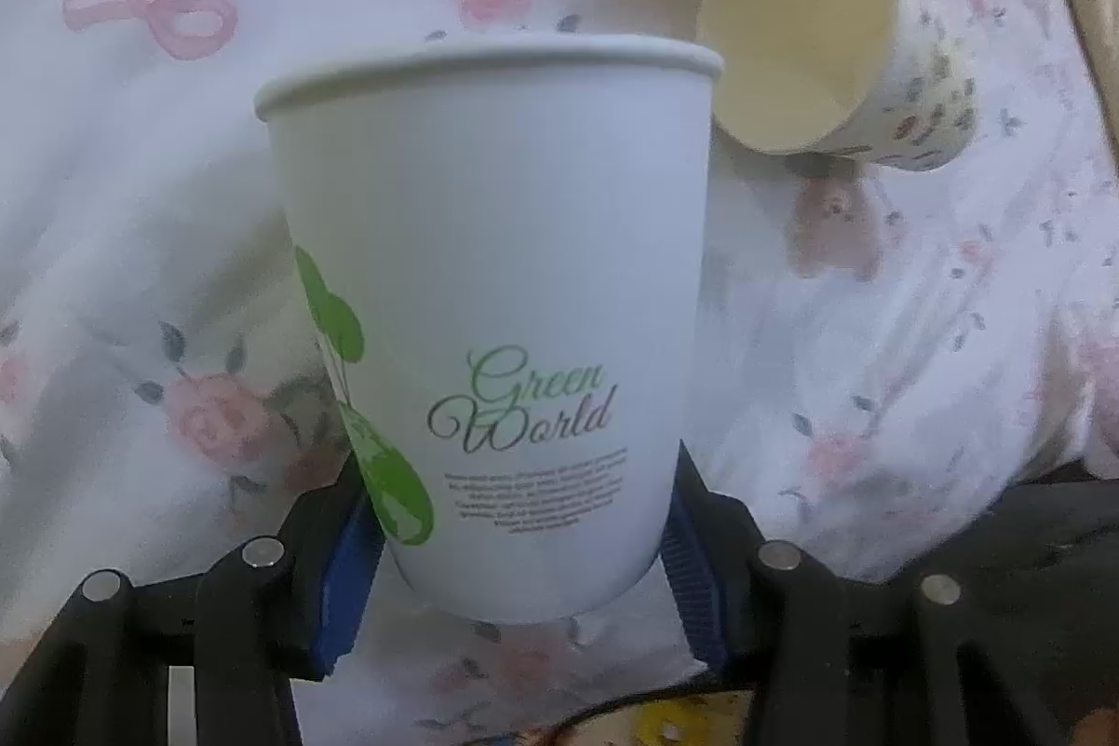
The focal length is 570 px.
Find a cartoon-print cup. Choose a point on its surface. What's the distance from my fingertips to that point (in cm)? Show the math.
Where the fingertips would meet: at (518, 449), depth ≈ 13.1 cm
Cartoon-print cup: at (497, 207), depth ≈ 5.9 cm
Ahead = object depth - fingertip depth = 5.9 - 13.1 = -7.2 cm
Right of the fingertips ≈ -0.2 cm
Down from the fingertips ≈ -4.4 cm
Distance = √(ahead² + right² + down²) = √((-7.2)² + (-0.2)² + (-4.4)²) = 8.4 cm
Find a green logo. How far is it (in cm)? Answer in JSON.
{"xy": [399, 497], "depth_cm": 8.1}
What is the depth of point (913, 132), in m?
0.12
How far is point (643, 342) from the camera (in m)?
0.07
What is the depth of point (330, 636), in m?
0.07
